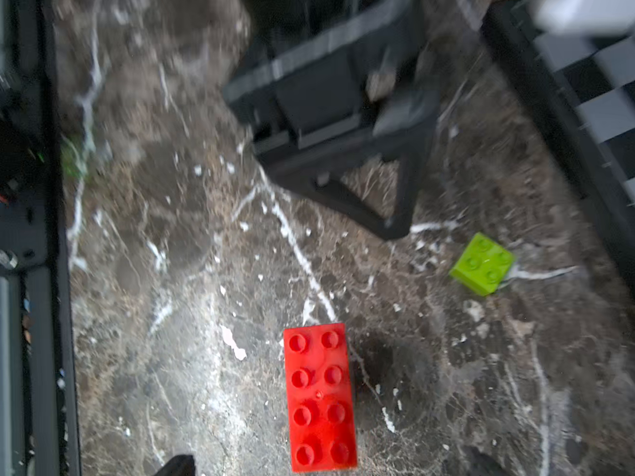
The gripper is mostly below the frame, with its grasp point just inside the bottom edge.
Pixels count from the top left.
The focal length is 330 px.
### How deep is the red lego brick @ x=319, y=395 relative to the fingertips, in the gripper's pointing direction?
a. 2.2 in
b. 1.0 in
a.

### Robot, how far are your fingertips from the lime brick @ x=484, y=263?
a. 3.8 in
b. 7.7 in
b.

